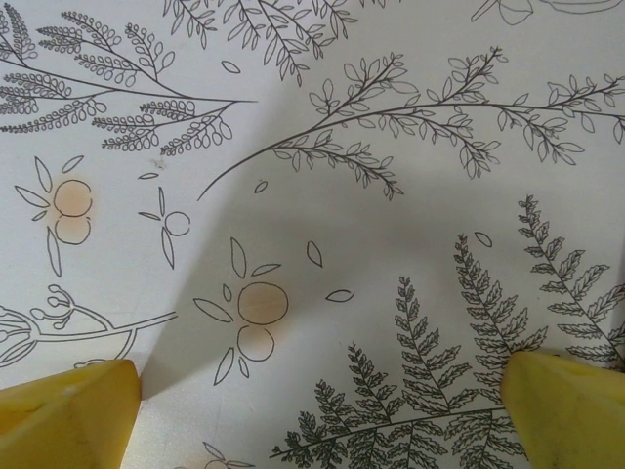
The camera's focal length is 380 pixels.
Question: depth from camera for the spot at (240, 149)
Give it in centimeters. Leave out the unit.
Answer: 10.0

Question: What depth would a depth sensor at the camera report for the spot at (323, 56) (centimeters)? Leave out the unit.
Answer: 10.1

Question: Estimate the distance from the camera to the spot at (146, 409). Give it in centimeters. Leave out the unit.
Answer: 9.6

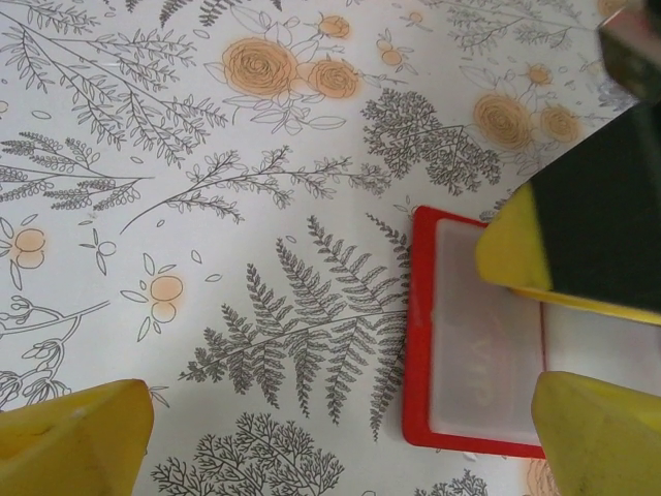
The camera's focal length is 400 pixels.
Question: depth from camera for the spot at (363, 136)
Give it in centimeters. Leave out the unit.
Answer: 21.8

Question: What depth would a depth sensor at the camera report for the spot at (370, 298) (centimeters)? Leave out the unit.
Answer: 18.8

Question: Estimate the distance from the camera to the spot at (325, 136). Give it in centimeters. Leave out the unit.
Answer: 21.2

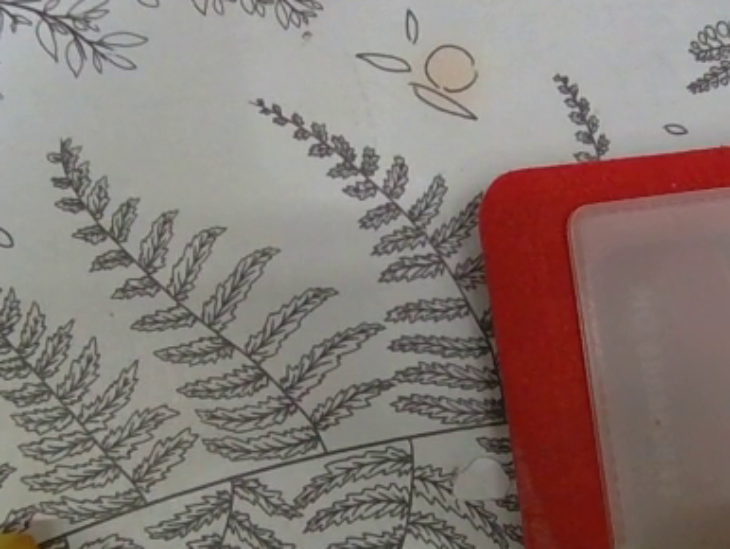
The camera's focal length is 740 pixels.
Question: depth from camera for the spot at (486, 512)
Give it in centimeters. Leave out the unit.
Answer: 9.8

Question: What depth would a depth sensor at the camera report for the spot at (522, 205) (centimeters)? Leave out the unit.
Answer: 9.9

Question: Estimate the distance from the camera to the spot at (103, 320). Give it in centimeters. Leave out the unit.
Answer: 10.1

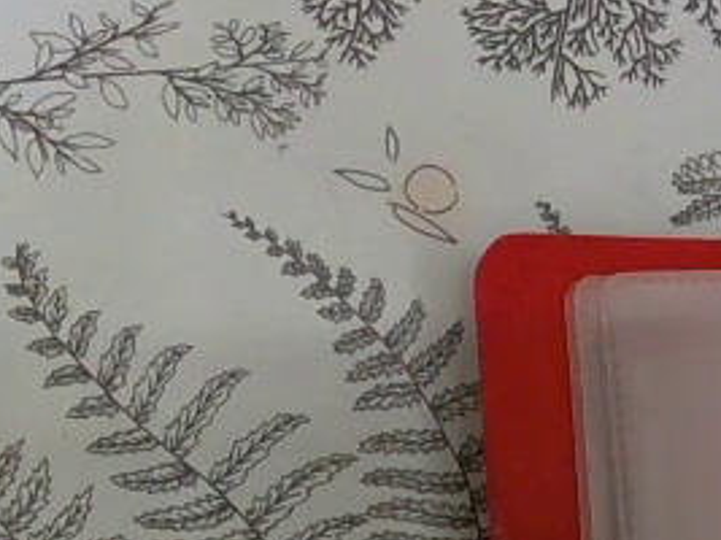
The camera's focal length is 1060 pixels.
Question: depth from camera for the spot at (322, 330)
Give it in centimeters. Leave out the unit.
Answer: 14.0

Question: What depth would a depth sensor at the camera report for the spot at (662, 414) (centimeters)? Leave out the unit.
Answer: 13.7

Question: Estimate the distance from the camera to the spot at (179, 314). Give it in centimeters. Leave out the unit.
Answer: 13.8

